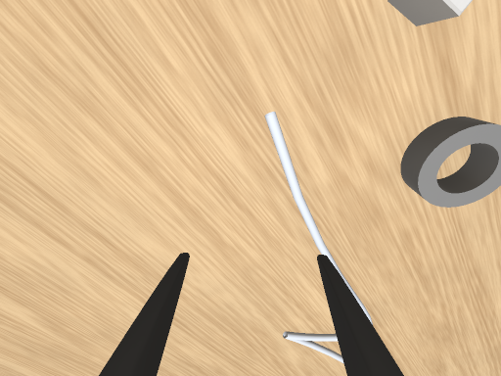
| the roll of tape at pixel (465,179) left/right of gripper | Right |
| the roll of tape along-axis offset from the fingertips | 4.4 cm |
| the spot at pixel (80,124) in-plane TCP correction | 11.2 cm left and 5.6 cm up |
